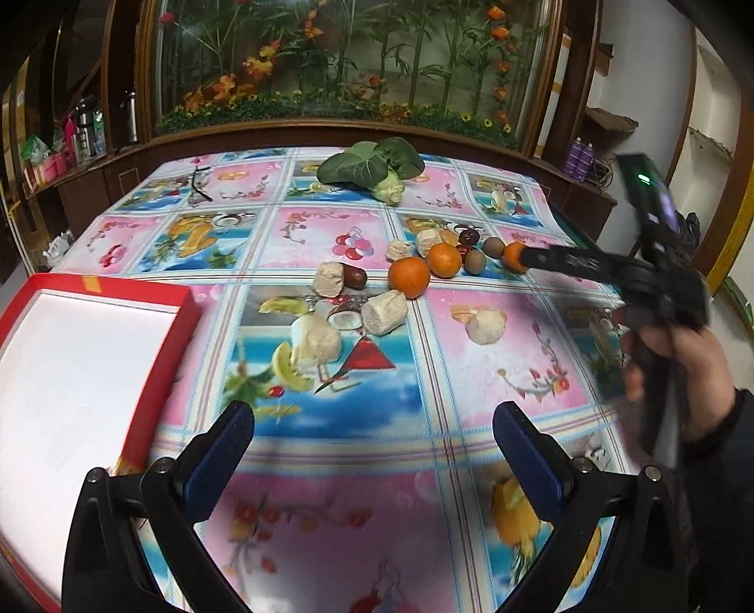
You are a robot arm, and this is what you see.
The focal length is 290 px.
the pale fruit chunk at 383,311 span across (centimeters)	3
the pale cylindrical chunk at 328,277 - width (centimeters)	2
